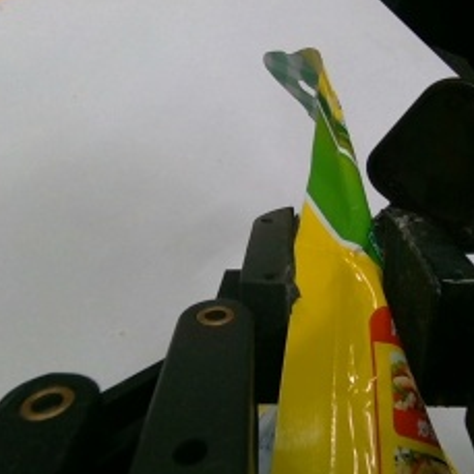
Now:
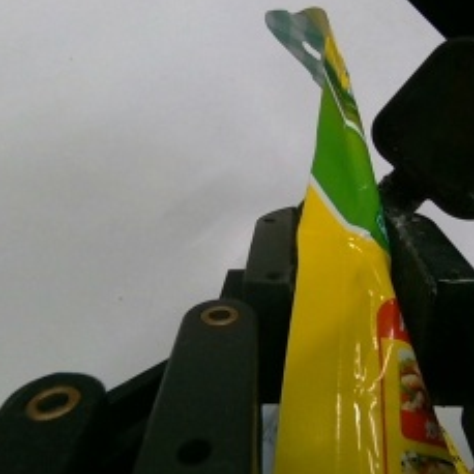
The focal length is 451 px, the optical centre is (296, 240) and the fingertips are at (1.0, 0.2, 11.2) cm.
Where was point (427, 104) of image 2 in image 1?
[419, 142]
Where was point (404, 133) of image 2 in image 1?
[399, 169]
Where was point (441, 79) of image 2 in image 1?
[433, 119]
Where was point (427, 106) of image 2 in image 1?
[420, 144]
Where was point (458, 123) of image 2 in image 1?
[451, 160]
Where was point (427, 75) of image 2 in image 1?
[418, 115]
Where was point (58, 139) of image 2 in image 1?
[61, 173]
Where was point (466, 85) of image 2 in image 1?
[457, 125]
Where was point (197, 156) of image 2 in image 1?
[198, 189]
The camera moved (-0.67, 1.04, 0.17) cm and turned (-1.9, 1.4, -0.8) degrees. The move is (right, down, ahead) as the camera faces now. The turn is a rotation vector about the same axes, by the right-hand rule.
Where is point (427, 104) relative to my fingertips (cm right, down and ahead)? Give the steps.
Match in image 1: (419, 142)
Lens distortion: small
With the camera's turn undone = (419, 142) rotated by (1.9, -1.4, 0.8) degrees = (410, 129)
Parallax in y = 129 − 104 = 25 px
Pixels from centre = 129 − 240 = -111 px
Depth = (focal length × move down − pixels from centre × move ahead) / parallax = (451 × 1.04 − (-111) × 0.17) / 25 = (469.04 − (-18.87)) / 25 = 487.91 / 25 = 19.5 cm
Right of the camera = (x − centre x) × depth / focal length = (427 − 296) × 19.5 / 451 = 5.7 cm
Down from the camera = (y − centre y) × depth / focal length = (104 − 240) × 19.5 / 451 = -5.9 cm
From the fingertips = (right, down, depth) − fingertips = (5.7, -5.9, 19.5) − (1.0, 0.2, 11.2) = (4.7, -6.1, 8.3) cm
Between the fingers? no
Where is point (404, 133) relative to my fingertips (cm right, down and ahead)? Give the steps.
Match in image 1: (399, 169)
Lens distortion: small
With the camera's turn undone = (399, 169) rotated by (1.9, -1.4, 0.8) degrees = (389, 155)
Parallax in y = 155 − 133 = 22 px
Pixels from centre = 155 − 240 = -85 px
Depth = (focal length × move down − pixels from centre × move ahead) / parallax = (451 × 1.04 − (-85) × 0.17) / 22 = (469.04 − (-14.45)) / 22 = 483.49 / 22 = 22.0 cm
Right of the camera = (x − centre x) × depth / focal length = (404 − 296) × 22.0 / 451 = 5.3 cm
Down from the camera = (y − centre y) × depth / focal length = (133 − 240) × 22.0 / 451 = -5.2 cm
From the fingertips = (right, down, depth) − fingertips = (5.3, -5.2, 22.0) − (1.0, 0.2, 11.2) = (4.3, -5.4, 10.8) cm
Between the fingers? no
